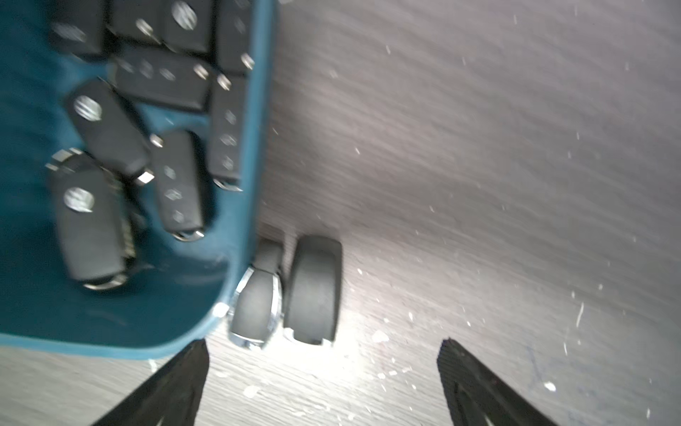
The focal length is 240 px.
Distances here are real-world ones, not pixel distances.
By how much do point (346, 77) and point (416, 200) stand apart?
9.5cm

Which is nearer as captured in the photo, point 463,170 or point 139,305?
point 139,305

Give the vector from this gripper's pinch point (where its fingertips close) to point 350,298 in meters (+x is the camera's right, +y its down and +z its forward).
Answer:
(0.013, 0.007, 0.081)

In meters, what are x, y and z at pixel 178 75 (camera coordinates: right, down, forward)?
(-0.096, -0.081, 0.149)

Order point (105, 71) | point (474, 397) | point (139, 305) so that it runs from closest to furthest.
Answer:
1. point (474, 397)
2. point (139, 305)
3. point (105, 71)

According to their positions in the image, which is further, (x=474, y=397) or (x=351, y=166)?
(x=351, y=166)

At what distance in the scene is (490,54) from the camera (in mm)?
169

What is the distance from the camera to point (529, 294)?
0.176 m

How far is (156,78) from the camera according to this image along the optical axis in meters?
0.150

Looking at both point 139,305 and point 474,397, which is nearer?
point 474,397

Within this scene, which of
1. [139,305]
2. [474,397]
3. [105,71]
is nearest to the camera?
[474,397]

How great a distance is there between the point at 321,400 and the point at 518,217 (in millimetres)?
193

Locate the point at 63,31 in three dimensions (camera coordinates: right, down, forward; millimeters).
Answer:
(-163, -104, 145)

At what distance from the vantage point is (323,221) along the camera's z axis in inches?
6.83

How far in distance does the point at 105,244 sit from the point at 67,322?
0.039m

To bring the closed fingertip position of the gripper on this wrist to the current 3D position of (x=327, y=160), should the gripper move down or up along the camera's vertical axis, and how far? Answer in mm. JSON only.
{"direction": "up", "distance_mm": 86}

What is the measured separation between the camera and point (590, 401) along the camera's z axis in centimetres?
17.9

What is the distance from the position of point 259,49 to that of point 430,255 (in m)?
0.159

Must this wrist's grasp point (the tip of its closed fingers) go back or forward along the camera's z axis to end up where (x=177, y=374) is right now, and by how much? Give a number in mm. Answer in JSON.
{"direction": "back", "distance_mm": 20}

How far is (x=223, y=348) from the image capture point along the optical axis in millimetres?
179

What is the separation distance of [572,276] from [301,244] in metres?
0.199

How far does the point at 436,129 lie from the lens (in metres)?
0.171

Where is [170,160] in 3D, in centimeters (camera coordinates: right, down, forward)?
(-10.2, -3.2, 15.1)

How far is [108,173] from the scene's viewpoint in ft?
0.478

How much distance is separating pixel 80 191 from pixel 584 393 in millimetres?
363

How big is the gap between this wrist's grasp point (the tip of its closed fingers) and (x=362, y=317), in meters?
0.087

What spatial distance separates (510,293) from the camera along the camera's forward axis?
17.6 cm
